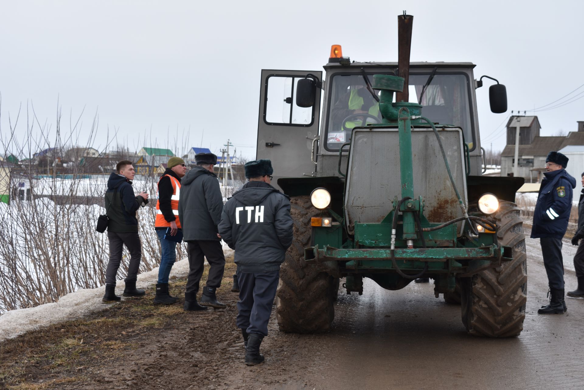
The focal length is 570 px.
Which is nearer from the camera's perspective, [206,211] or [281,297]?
[281,297]

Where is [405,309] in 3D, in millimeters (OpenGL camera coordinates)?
(1474, -1477, -7344)

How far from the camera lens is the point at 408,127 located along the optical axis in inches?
197

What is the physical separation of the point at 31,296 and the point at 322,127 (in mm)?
5160

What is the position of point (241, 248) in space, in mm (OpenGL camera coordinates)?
(-434, -461, -4898)

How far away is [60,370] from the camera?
4.55 metres

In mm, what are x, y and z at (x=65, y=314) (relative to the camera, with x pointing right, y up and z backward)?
(-2620, -1387, -6578)

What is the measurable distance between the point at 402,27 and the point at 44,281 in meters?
6.43

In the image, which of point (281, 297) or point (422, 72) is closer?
point (281, 297)

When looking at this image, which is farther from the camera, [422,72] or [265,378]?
[422,72]

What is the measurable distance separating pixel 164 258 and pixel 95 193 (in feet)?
12.4

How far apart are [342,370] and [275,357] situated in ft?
2.18

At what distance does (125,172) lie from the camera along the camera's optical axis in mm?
7523

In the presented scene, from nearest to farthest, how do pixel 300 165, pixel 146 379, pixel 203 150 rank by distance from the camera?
1. pixel 146 379
2. pixel 300 165
3. pixel 203 150

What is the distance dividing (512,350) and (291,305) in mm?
2053

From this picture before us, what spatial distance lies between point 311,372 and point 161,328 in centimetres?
216

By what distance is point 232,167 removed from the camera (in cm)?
2466

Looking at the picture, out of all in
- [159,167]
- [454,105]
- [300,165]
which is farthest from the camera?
[159,167]

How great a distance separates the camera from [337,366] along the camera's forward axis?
468cm

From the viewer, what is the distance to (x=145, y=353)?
504 cm

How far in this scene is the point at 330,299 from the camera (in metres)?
5.67

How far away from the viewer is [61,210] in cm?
899

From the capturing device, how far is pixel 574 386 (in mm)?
4172
